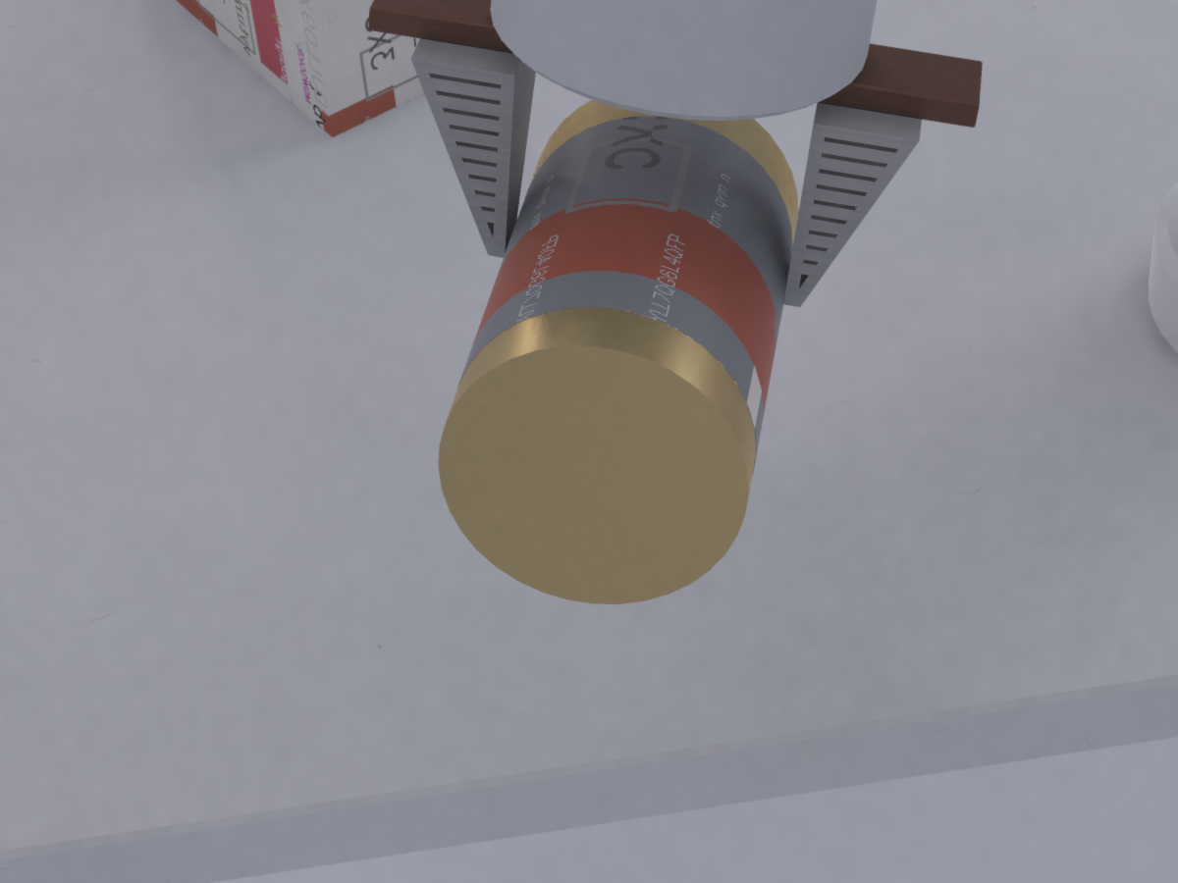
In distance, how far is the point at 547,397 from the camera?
548 millimetres

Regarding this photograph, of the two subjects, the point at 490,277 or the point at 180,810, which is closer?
the point at 180,810

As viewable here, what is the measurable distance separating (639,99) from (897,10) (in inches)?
21.43

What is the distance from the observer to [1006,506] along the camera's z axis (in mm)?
880

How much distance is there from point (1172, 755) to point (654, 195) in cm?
136.2

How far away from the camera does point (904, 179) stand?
1.003 meters

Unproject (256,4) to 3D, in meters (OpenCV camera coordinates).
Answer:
(-0.128, -0.169, 1.041)

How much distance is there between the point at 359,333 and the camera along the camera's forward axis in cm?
96.0

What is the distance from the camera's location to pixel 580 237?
57.9 centimetres

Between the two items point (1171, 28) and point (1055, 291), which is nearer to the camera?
point (1055, 291)

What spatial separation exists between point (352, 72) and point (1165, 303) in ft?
1.052

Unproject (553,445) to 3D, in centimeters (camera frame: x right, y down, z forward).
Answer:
(-0.7, 0.1, 55.5)

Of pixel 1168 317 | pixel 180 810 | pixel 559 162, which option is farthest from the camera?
pixel 1168 317

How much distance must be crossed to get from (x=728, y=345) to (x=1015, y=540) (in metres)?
0.330

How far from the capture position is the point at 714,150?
61.5 centimetres

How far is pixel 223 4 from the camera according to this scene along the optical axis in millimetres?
1070

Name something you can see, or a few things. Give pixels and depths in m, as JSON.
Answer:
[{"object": "bottle", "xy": [624, 357], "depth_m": 0.540}]

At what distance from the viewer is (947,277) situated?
962 millimetres
